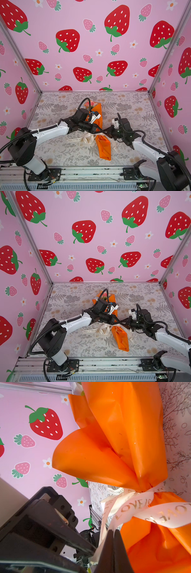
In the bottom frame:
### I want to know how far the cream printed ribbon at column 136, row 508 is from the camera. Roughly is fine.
Approximately 11 cm.

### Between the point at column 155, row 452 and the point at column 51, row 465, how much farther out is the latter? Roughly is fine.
Approximately 61 cm.

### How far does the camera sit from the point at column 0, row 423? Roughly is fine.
Approximately 65 cm.

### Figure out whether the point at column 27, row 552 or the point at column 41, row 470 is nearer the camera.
The point at column 27, row 552.

